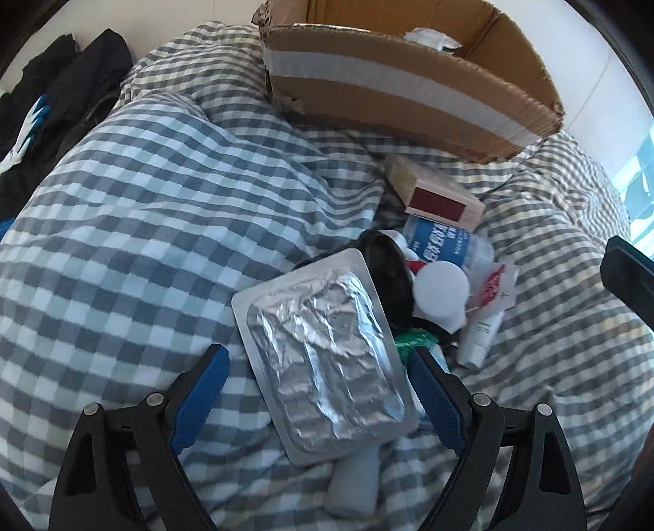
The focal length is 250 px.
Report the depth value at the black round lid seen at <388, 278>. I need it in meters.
Roughly 0.131 m.
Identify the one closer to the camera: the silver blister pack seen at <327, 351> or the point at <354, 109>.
The silver blister pack seen at <327, 351>.
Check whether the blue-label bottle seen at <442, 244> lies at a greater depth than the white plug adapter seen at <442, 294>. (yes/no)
Yes.
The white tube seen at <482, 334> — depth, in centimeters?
Roughly 16.1 cm.
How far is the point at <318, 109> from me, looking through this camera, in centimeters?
Roughly 18.0 cm.
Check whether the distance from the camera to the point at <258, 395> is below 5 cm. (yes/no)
No.
